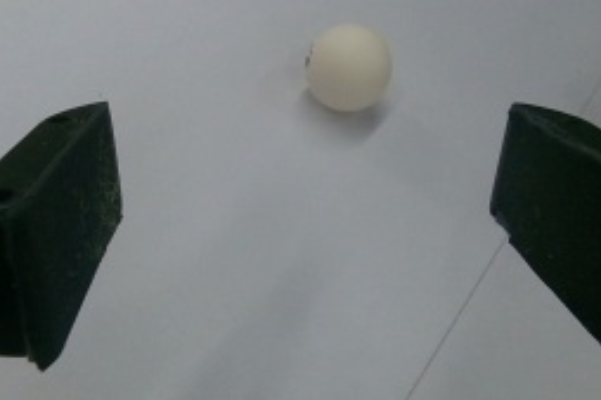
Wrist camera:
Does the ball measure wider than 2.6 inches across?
no
